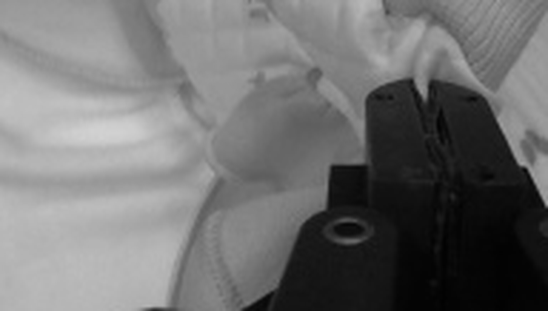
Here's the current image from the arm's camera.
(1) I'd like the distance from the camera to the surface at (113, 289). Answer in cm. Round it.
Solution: 19
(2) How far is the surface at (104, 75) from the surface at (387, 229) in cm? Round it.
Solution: 15
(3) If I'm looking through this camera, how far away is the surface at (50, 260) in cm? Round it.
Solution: 19
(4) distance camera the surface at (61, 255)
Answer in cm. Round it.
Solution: 19
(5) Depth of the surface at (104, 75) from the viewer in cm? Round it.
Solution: 20
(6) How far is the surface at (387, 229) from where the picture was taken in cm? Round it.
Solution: 7
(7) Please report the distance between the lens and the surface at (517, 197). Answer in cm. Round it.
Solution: 7
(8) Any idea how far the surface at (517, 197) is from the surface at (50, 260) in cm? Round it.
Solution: 16
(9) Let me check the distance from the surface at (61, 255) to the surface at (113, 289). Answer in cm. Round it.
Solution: 2
